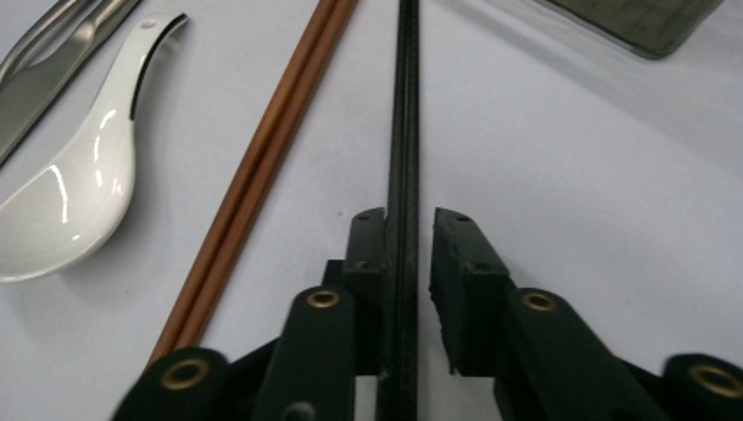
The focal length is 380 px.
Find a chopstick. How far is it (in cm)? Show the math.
Position in the image: (256, 172)
Endpoints: (236, 174), (269, 190)
Apparent size = sqrt((269 - 236)^2 + (190 - 174)^2) = 37 px
Real size: about 1.4 cm
Depth = focal length * real size / apparent size = 380 * 1.4 / 37 = 14.4 cm
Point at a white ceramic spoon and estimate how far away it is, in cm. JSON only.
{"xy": [63, 214], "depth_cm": 13.0}
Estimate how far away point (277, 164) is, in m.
0.147
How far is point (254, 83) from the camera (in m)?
0.163
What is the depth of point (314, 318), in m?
0.065
